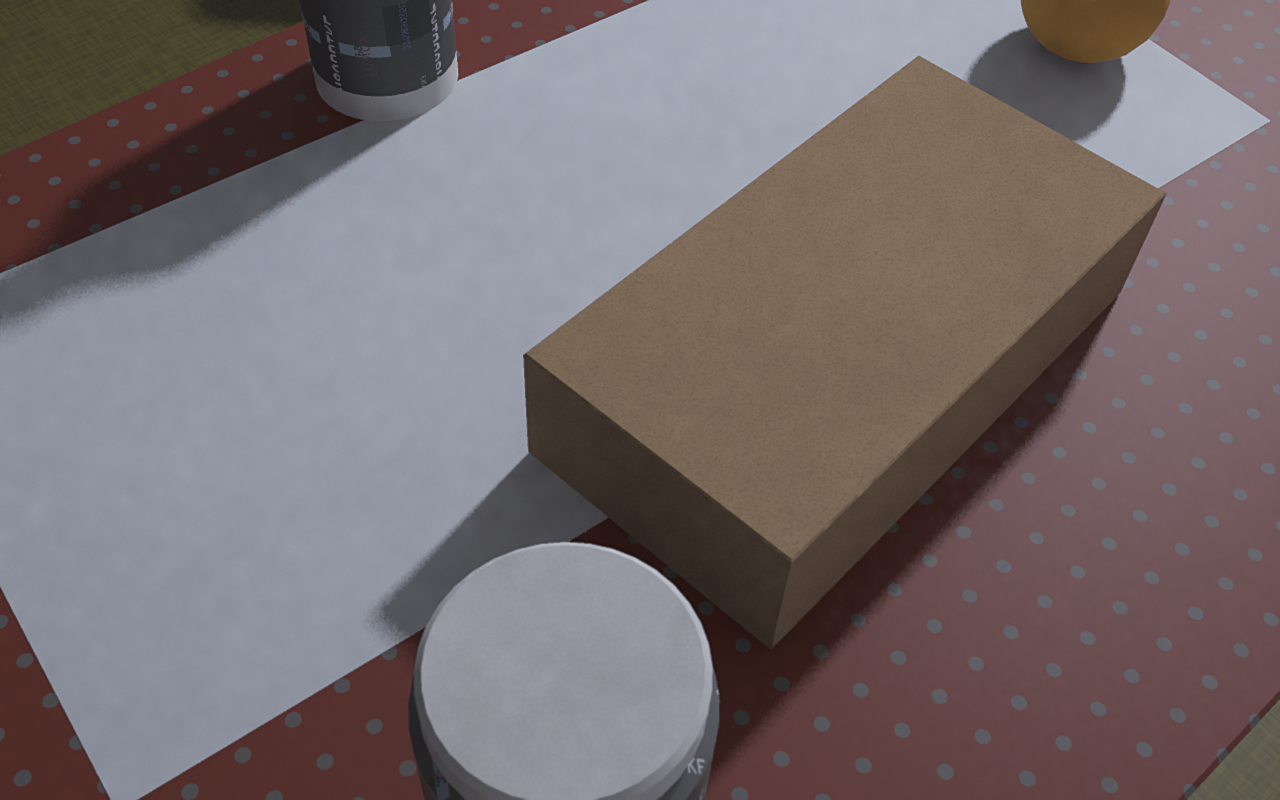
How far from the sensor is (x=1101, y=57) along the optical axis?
0.668 meters

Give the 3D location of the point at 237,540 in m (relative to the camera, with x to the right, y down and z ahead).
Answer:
(-0.149, 0.052, 0.499)

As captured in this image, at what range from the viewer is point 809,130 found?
2.138 ft

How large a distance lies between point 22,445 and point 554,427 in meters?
0.209

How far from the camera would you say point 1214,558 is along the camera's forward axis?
1.673 feet

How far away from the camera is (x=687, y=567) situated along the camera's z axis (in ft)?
1.599

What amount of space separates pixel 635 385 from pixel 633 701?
16.4 centimetres

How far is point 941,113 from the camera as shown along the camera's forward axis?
56.9 cm

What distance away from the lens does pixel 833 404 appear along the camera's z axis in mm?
471

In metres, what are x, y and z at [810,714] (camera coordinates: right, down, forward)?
(0.059, 0.108, 0.465)

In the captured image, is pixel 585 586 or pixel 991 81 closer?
pixel 585 586

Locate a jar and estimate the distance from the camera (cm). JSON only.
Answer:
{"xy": [564, 683], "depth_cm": 33.1}

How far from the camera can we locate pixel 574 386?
47.2cm

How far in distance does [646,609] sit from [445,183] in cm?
32.8

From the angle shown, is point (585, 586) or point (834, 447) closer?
point (585, 586)

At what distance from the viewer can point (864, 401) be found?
1.550ft

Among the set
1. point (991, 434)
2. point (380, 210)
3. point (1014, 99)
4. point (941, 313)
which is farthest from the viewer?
point (1014, 99)

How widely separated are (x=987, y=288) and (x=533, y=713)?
0.267m
